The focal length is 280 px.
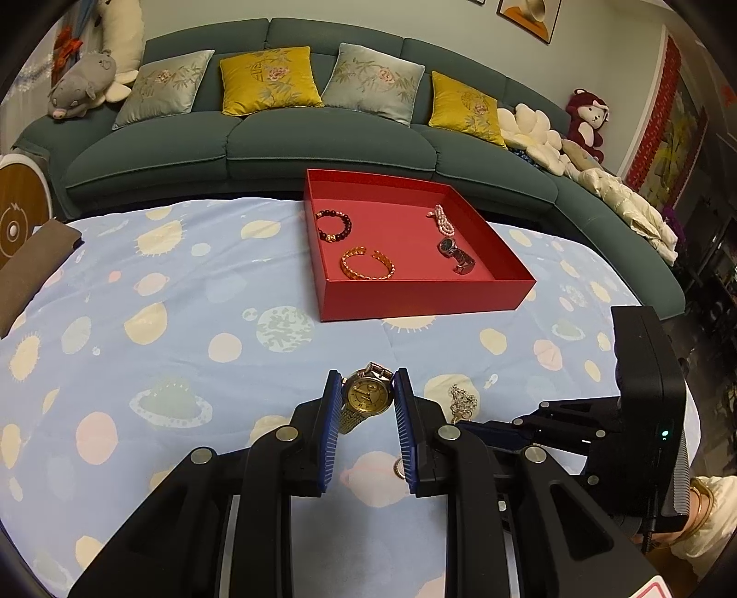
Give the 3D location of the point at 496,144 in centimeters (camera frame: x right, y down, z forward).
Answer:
(62.2, -81.3, 113.9)

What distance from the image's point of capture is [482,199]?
3.366ft

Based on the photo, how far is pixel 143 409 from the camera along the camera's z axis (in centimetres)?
15.6

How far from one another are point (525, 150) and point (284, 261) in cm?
145.4

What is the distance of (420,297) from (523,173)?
44.43 inches

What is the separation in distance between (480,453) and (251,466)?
2.47 inches

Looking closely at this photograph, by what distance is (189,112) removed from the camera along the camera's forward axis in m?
0.77

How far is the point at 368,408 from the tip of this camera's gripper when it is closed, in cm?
1.5

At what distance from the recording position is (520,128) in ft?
4.04

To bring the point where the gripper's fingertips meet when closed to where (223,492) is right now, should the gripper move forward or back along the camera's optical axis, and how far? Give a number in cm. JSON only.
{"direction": "back", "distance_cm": 6.9}

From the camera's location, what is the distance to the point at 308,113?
86.3cm

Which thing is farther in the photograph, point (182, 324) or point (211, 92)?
point (211, 92)

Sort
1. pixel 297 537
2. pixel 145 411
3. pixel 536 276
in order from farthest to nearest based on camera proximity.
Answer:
pixel 536 276 > pixel 145 411 > pixel 297 537

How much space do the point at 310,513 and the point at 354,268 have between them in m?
0.24

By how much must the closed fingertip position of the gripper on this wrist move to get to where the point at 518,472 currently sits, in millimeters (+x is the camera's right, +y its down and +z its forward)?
(42, 11, -68)

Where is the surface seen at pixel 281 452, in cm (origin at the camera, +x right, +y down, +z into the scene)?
(-2.5, 4.0, 7.1)

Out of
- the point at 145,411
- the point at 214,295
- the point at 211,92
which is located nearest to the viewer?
the point at 145,411

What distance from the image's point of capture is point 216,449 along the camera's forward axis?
0.517ft

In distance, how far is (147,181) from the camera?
64.5 centimetres

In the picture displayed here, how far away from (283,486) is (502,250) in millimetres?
362

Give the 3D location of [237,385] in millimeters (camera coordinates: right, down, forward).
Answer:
(-100, 57, 194)

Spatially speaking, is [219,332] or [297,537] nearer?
[297,537]

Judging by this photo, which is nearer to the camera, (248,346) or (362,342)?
(248,346)

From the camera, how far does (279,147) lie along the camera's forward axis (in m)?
0.73

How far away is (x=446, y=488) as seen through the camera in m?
0.07

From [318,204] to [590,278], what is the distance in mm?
546

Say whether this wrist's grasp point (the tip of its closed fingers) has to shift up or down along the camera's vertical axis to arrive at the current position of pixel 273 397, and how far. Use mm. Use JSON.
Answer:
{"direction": "down", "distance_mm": 30}
